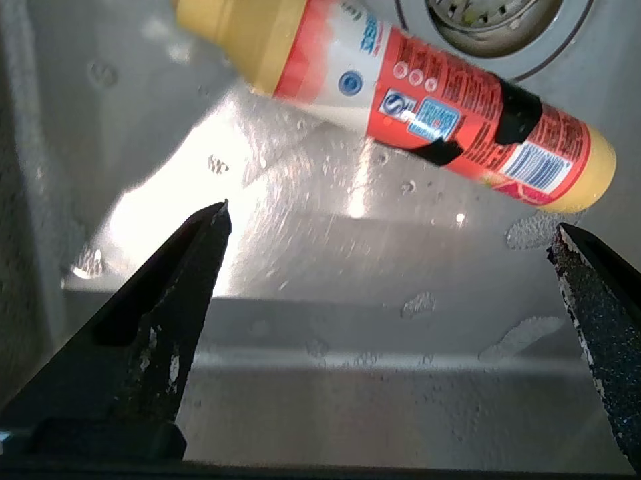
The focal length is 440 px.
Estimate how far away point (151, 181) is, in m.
0.260
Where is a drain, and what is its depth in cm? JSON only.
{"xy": [497, 27], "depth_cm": 26.2}
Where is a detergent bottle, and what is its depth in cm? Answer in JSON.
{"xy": [431, 113], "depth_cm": 20.4}
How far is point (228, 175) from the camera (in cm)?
26.7
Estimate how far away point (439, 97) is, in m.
0.201
